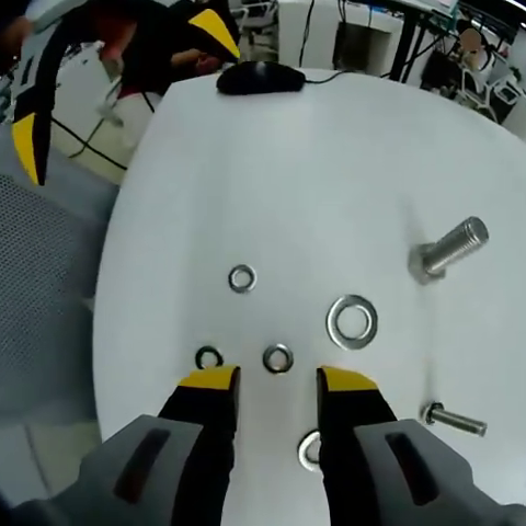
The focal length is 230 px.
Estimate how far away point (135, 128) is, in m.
0.68
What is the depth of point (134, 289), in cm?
15.3
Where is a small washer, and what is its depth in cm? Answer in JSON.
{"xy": [283, 350], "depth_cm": 13.5}
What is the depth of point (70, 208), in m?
0.15
